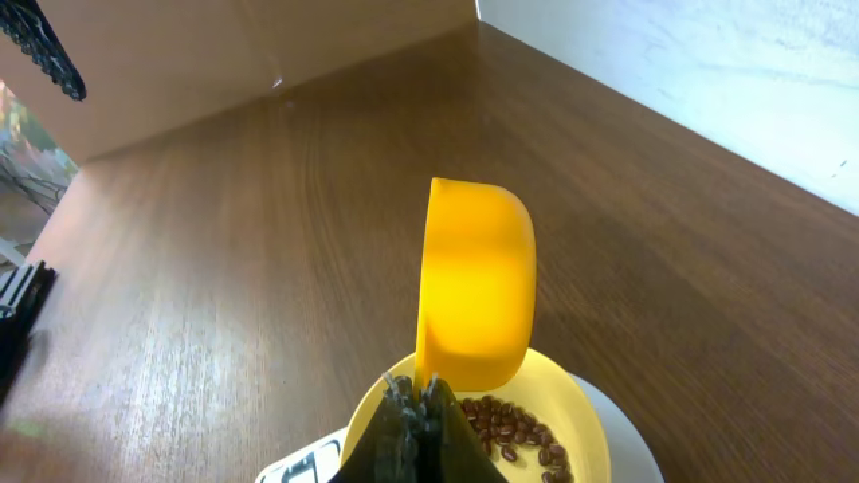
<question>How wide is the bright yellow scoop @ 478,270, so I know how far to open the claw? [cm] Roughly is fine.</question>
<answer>3 cm.</answer>
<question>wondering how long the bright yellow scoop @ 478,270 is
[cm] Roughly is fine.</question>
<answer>5 cm.</answer>
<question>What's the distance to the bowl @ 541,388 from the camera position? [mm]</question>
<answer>223 mm.</answer>
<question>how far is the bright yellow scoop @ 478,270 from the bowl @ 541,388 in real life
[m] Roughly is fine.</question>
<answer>0.14 m.</answer>
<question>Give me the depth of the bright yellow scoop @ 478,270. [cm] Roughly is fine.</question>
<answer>11 cm.</answer>
